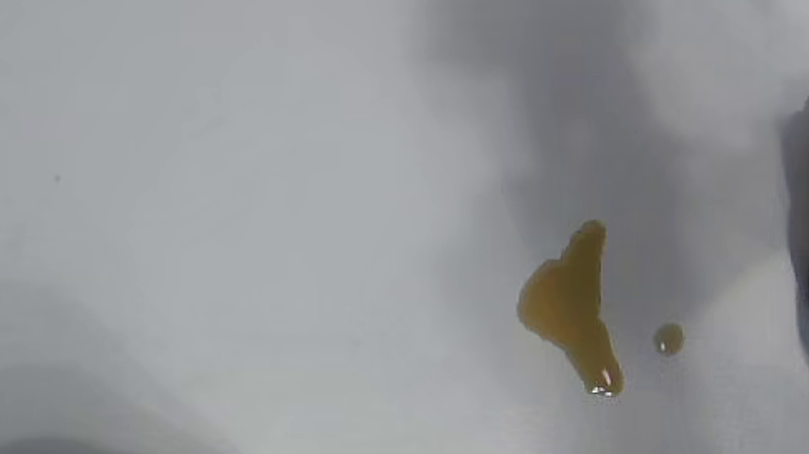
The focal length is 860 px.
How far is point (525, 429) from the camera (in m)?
0.34
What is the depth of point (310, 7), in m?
0.32
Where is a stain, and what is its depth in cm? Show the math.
Pixel: (558, 308)
Endpoints: (520, 318), (599, 308)
Apparent size = √((599 - 520)² + (318 - 308)²) = 80 px
Physical size ≈ 3.4 cm
Depth = focal length × physical size / apparent size = 860 × 3.4 / 80 = 36.5 cm
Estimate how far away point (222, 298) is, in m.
0.30
